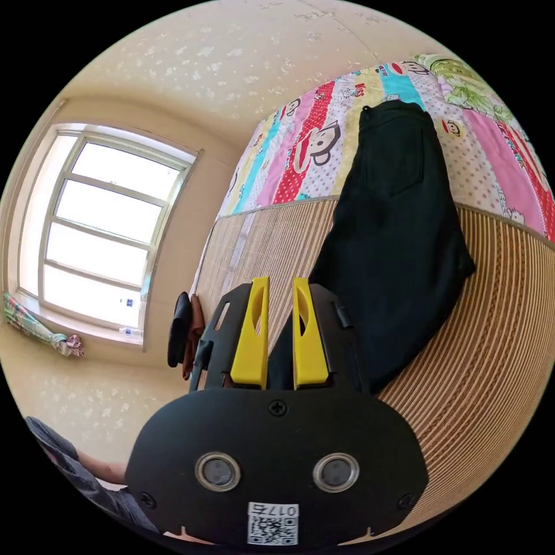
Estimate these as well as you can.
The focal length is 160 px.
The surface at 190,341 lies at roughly 71.6 centimetres from the camera.
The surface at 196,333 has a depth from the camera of 70.2 centimetres.
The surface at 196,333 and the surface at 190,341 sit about 7.1 centimetres from each other.
